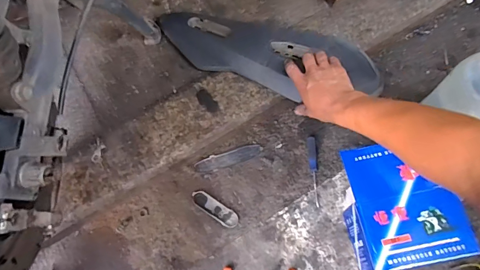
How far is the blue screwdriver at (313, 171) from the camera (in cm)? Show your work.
Edges: (311, 135), (318, 207)
Real size across the line of sight ~ 13.3 cm
Apparent size = sqrt((318 - 311)**2 + (207 - 135)**2) = 72 px
Focal length ~ 360 px
Depth = focal length * real size / apparent size = 360 * 13.3 / 72 = 66.5 cm
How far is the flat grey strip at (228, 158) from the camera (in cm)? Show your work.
Edges: (194, 168), (262, 148)
Real size across the line of sight ~ 13.5 cm
Apparent size = sqrt((262 - 194)**2 + (168 - 148)**2) = 71 px
Depth = focal length * real size / apparent size = 360 * 13.5 / 71 = 68.5 cm
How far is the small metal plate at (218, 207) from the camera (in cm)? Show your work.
Edges: (192, 192), (237, 225)
Real size across the line of sight ~ 10.0 cm
Apparent size = sqrt((237 - 192)**2 + (225 - 192)**2) = 56 px
Depth = focal length * real size / apparent size = 360 * 10.0 / 56 = 64.3 cm
